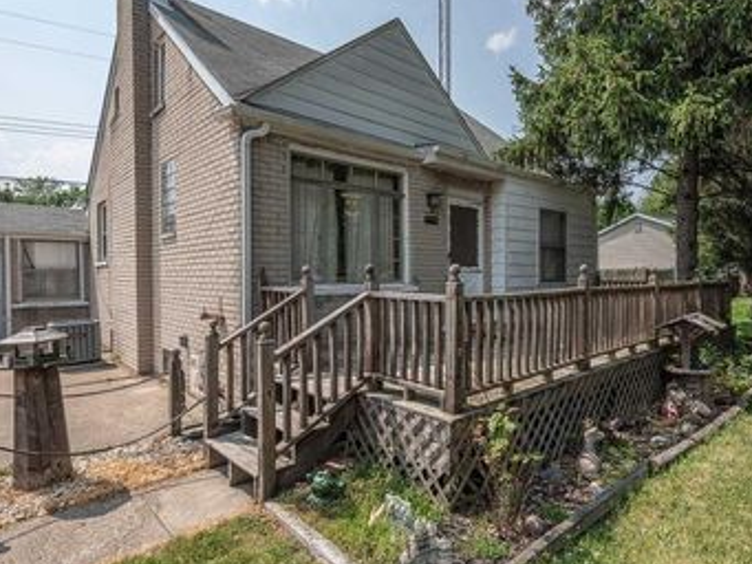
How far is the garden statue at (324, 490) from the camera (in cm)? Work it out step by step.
Opposite edges: (307, 488), (346, 488)
Actual span ≈ 30.3 cm
Span in the image = 346 − 307 = 39 px
Focal length ≈ 500 px
Depth = focal length × actual span ÷ span in the image = 500 × 30.3 ÷ 39 = 388.5 cm
